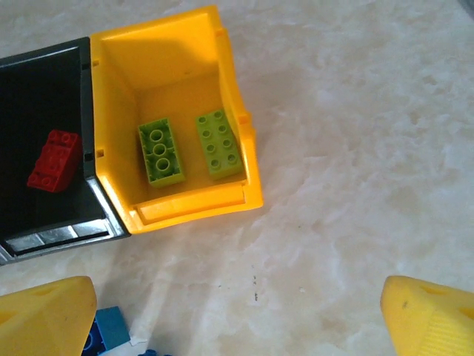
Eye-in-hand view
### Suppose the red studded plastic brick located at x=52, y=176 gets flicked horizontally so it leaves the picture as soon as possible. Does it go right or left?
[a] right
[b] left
[b]

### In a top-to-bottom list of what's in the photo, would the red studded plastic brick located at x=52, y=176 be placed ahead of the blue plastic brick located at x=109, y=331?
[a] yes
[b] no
[a]

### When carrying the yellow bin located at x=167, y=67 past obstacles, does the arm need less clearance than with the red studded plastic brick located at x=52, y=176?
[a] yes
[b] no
[b]

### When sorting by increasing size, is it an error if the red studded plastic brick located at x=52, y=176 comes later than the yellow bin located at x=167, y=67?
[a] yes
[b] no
[a]

